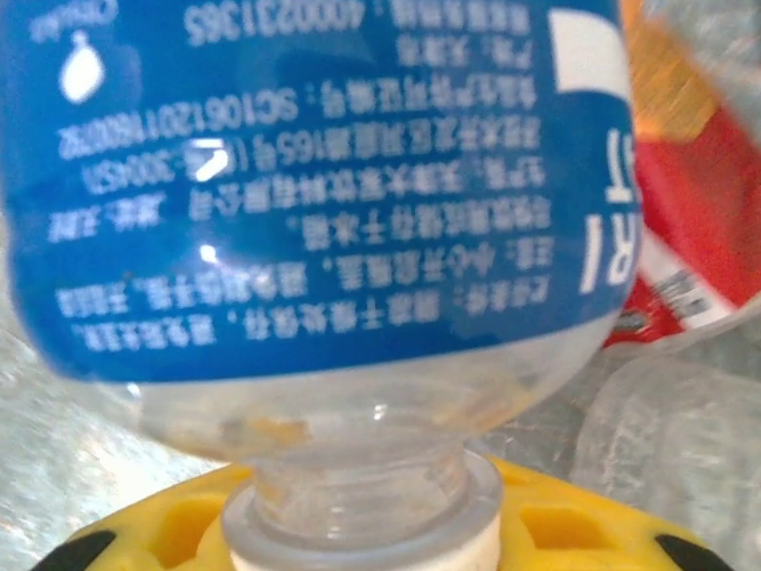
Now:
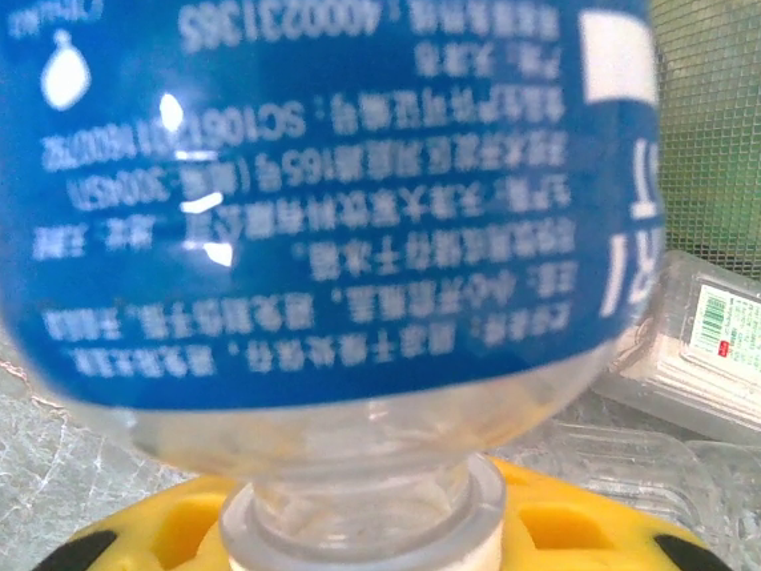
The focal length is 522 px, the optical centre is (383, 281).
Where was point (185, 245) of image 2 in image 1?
moved
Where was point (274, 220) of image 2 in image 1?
moved
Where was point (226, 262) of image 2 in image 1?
moved
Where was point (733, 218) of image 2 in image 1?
out of view
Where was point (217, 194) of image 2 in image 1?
moved
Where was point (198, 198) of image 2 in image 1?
moved
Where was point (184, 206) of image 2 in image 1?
moved
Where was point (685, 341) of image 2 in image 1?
out of view
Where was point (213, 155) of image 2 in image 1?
moved
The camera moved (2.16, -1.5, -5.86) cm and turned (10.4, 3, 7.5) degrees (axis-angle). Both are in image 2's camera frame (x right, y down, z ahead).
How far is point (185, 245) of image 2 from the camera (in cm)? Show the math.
In image 1: it moved, so can't triangulate
Depth ~ 4.6 cm
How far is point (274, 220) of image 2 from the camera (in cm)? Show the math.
In image 1: it moved, so can't triangulate
Depth ~ 4.6 cm
